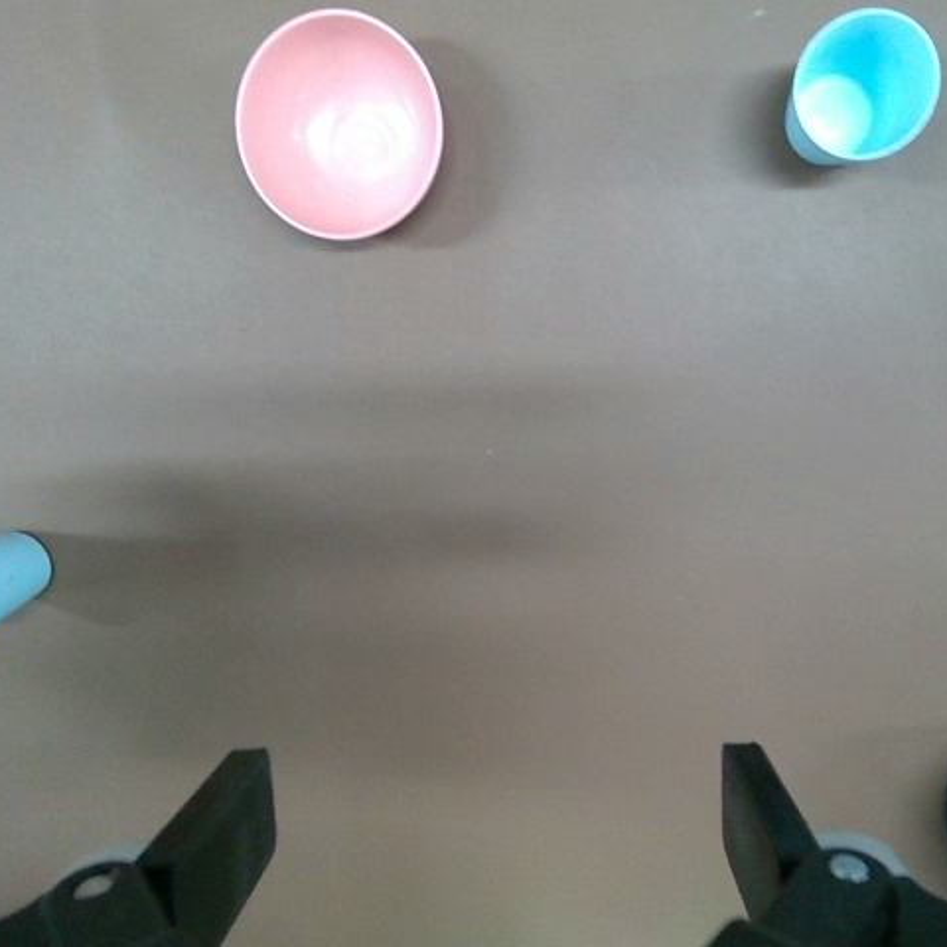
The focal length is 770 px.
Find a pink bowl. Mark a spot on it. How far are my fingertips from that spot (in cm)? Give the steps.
Where the fingertips would meet: at (500, 754), depth ≈ 16.4 cm
Pink bowl: at (340, 125), depth ≈ 50.8 cm
Forward = object depth − fingertip depth = 50.8 − 16.4 = 34.4 cm
Right of the fingertips ≈ -13.0 cm
Down from the fingertips ≈ -29.5 cm
Total distance = √(forward² + right² + down²) = √(34.4² + (-13.0)² + (-29.5)²) = 47.1 cm
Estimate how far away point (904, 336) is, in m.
0.51
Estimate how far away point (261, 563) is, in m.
0.60
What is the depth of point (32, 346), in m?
0.58
